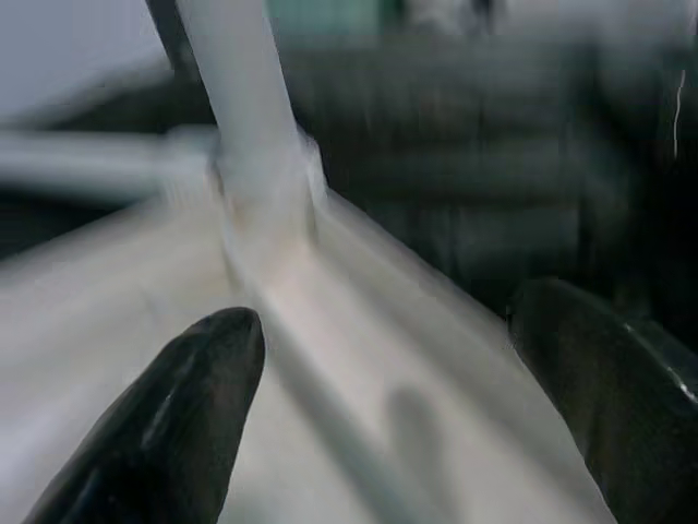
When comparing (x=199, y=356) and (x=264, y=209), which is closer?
(x=199, y=356)

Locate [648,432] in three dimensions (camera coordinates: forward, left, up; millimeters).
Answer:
(62, -42, -24)

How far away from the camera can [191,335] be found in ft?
0.264

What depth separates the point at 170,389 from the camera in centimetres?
6.5

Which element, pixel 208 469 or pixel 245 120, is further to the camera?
pixel 245 120

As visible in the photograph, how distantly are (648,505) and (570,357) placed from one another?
0.025 m

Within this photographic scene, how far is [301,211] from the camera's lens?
0.758 feet

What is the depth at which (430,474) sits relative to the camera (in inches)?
5.65

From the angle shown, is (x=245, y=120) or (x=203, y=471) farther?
(x=245, y=120)

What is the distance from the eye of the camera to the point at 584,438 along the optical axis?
7.7 centimetres

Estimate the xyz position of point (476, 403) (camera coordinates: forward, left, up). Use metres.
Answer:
(0.160, -0.044, -0.051)

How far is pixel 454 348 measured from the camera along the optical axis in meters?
0.177

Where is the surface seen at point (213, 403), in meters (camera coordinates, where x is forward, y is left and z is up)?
(0.073, 0.023, -0.024)

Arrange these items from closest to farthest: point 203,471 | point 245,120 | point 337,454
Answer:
point 203,471, point 337,454, point 245,120

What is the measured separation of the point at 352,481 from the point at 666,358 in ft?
0.353

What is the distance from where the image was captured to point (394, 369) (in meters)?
0.174

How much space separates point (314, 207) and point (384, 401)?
11.0 centimetres

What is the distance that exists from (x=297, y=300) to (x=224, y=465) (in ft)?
0.426

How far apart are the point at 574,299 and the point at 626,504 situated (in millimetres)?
34

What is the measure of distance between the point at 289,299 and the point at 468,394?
91mm

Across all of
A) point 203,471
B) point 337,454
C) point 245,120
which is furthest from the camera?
point 245,120

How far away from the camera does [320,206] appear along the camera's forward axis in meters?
0.232

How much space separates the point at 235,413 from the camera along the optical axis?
3.30 inches
